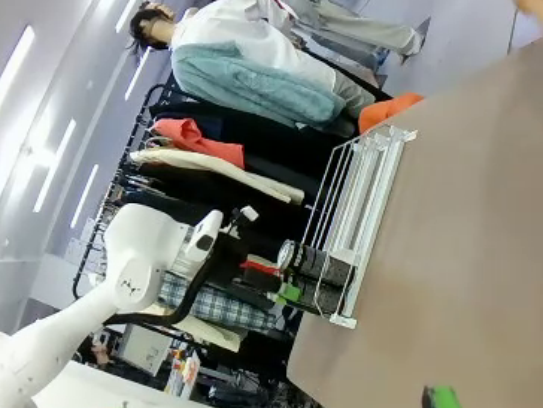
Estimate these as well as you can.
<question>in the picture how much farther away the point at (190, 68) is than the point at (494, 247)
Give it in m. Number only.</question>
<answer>1.63</answer>
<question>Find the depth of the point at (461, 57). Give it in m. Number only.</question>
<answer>2.96</answer>
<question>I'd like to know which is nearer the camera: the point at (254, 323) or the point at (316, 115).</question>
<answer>point at (254, 323)</answer>
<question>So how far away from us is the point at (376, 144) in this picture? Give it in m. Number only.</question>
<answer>1.12</answer>
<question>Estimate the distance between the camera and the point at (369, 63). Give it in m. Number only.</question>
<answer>4.16</answer>
